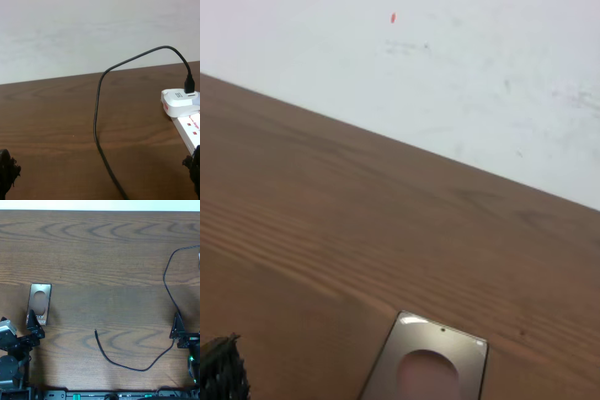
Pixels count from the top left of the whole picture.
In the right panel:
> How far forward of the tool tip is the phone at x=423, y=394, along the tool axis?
11.8 centimeters
